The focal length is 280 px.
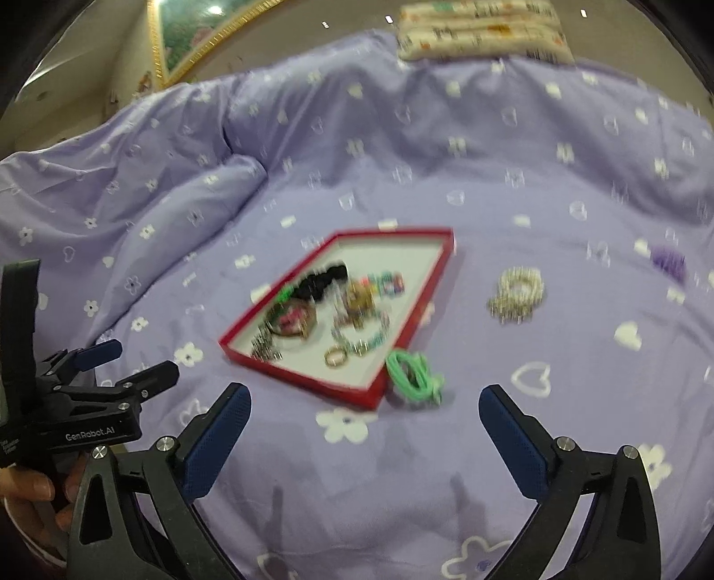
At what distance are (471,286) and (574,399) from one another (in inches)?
7.15

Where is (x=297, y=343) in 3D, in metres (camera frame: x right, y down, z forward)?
(-0.073, 0.042, 0.301)

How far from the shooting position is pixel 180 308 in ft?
1.38

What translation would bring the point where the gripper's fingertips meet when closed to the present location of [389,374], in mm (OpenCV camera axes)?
(18, 14, 68)

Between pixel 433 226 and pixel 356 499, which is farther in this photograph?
pixel 433 226

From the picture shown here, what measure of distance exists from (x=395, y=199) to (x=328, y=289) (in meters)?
0.28

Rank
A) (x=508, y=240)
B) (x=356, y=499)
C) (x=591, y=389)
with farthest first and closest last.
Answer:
(x=508, y=240), (x=591, y=389), (x=356, y=499)

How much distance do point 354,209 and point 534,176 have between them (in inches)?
15.39

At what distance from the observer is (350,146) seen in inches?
22.97

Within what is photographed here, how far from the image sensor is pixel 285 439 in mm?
176

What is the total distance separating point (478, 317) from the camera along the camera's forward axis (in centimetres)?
26.8

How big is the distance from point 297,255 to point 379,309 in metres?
0.23

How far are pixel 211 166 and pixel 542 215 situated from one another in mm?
1011

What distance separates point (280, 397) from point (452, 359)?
15.2cm

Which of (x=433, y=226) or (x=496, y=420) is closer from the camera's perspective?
(x=496, y=420)

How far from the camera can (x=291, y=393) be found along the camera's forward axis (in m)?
0.22

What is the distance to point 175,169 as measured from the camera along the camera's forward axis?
0.67 metres

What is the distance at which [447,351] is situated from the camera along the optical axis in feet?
0.79

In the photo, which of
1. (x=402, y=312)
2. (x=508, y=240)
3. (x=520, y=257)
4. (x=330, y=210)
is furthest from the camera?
(x=330, y=210)

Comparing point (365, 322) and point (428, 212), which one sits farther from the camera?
point (428, 212)

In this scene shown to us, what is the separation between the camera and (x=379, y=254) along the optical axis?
42.2 centimetres

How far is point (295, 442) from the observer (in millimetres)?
173

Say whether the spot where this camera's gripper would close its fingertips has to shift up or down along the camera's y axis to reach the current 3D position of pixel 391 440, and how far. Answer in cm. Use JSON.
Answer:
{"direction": "down", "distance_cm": 5.3}

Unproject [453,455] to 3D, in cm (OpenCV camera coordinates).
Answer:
(5.9, 9.7, 15.2)

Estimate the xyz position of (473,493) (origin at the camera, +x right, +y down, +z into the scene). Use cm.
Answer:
(6.6, 11.2, 12.6)

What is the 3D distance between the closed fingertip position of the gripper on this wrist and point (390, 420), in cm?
7.3

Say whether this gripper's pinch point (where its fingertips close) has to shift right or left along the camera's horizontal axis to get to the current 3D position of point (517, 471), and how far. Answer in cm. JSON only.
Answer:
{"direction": "right", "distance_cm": 5.1}
